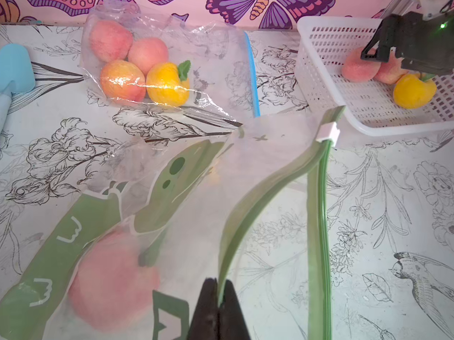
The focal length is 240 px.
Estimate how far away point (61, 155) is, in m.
0.36
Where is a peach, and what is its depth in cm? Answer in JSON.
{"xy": [147, 51], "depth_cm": 40.8}
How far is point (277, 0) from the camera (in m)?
0.59
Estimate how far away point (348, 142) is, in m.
0.44
